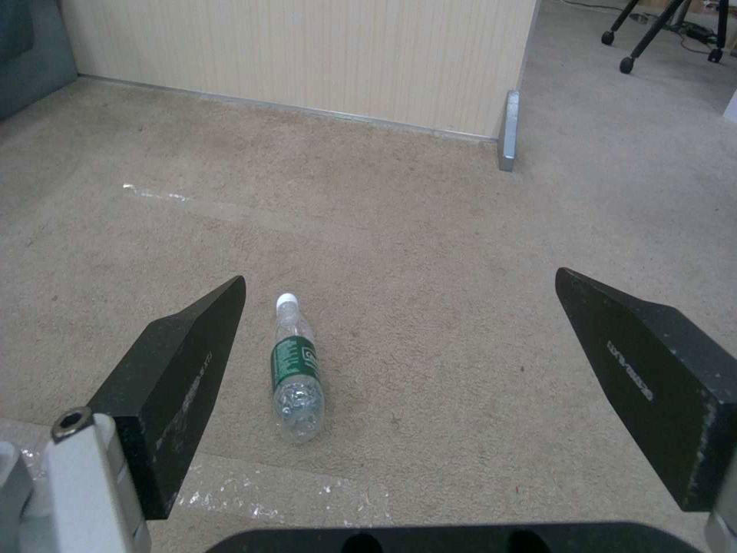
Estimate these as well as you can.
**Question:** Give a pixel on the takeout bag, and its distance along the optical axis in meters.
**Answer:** I don't see the takeout bag anywhere in the frame.

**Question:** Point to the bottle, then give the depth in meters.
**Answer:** <297, 369>, 0.445 m

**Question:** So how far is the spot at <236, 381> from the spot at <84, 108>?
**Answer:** About 0.831 m.

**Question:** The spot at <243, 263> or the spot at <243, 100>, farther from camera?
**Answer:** The spot at <243, 100> is deeper.

